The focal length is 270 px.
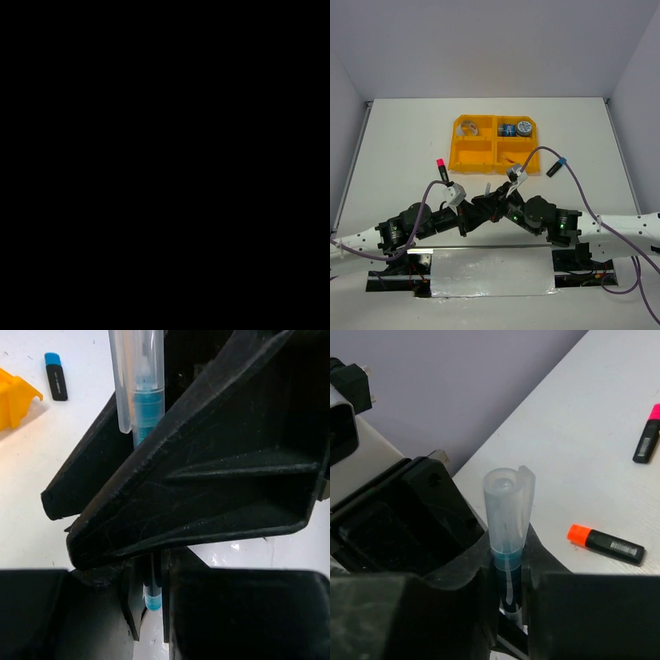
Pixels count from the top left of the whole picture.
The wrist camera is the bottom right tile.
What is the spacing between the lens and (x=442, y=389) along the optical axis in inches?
24.65

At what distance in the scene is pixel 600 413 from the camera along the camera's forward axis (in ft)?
1.602

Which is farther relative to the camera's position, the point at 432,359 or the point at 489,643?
the point at 432,359

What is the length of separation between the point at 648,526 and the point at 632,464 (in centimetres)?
10.5

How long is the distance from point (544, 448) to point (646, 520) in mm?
256

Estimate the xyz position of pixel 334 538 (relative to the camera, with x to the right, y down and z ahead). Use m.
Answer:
(-0.073, 0.020, 0.130)

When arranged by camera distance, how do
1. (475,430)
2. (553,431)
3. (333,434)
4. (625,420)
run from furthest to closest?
(475,430)
(553,431)
(625,420)
(333,434)

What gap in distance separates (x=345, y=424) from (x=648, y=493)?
36.1 centimetres

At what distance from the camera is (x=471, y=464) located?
67.0cm

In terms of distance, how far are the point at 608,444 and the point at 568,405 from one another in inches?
6.42

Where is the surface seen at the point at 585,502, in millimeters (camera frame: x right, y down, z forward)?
(141, 12, 409)

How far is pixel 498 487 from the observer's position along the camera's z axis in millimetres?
78

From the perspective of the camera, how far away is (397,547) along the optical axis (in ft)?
0.434

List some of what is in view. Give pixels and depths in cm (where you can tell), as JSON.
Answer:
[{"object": "clear cap", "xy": [508, 510]}, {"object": "orange-capped marker", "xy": [605, 542], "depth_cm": 34.3}]

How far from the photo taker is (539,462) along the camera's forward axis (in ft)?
1.707

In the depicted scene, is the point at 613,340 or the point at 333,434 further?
the point at 613,340

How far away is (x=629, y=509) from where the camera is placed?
35.9 centimetres

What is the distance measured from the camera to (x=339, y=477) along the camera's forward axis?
0.139m
